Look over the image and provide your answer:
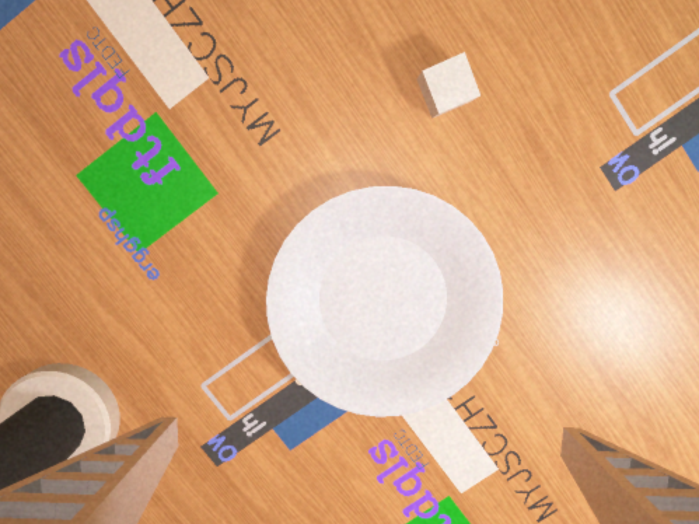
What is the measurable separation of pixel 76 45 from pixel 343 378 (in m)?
0.320

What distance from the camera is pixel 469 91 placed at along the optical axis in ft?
1.166

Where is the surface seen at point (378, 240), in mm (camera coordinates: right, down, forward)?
(23, -17, 399)

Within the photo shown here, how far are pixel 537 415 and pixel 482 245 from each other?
15.7 cm

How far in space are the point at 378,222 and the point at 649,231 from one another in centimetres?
21.1

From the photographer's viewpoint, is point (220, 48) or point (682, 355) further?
point (682, 355)

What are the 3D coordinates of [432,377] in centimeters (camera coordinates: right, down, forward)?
(6.5, 9.1, 40.6)

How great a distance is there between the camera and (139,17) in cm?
37.6

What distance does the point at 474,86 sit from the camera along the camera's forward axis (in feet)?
1.164

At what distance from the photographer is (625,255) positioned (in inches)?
15.96

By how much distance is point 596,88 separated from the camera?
0.385m

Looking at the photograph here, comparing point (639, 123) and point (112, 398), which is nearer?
point (639, 123)

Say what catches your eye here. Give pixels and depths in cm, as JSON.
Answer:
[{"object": "plate", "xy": [384, 301], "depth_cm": 40.7}, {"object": "block", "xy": [448, 86], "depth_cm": 35.5}]

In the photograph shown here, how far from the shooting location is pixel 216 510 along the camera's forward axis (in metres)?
0.441

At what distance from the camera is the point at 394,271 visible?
1.322ft

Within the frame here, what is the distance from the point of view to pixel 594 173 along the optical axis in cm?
39.5

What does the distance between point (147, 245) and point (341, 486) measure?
0.836ft

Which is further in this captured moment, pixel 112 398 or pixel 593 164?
pixel 112 398
